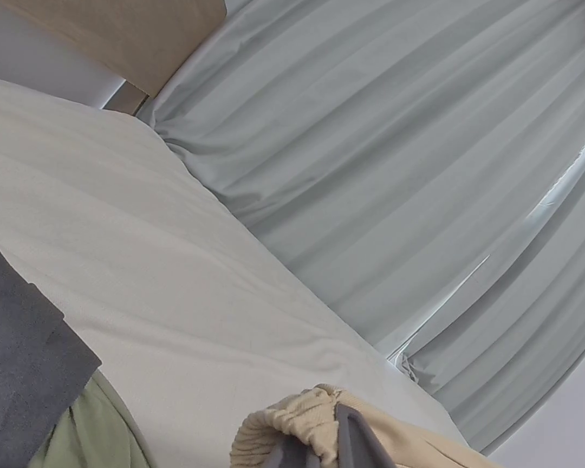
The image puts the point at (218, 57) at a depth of 89.0 centimeters.
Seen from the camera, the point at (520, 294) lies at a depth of 112.5 centimeters.
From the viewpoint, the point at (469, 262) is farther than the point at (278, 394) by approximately 78.5 centimeters.
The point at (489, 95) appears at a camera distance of 95.4 centimeters.
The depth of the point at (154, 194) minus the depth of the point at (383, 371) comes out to -37.7 centimeters.
